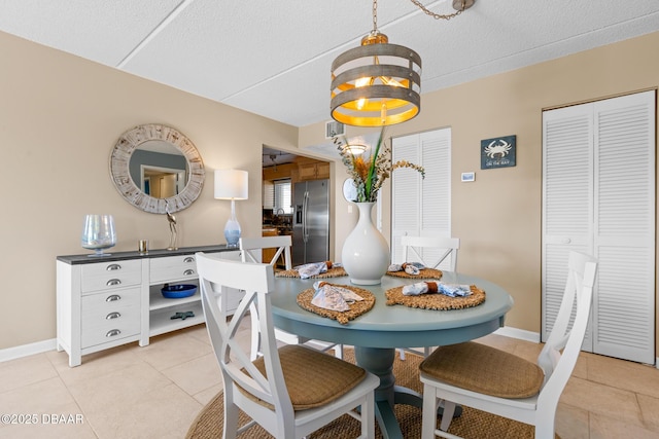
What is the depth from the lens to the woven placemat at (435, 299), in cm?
123.1
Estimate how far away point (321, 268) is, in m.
1.820
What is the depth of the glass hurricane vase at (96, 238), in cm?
252.3
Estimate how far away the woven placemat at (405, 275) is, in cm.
180.2
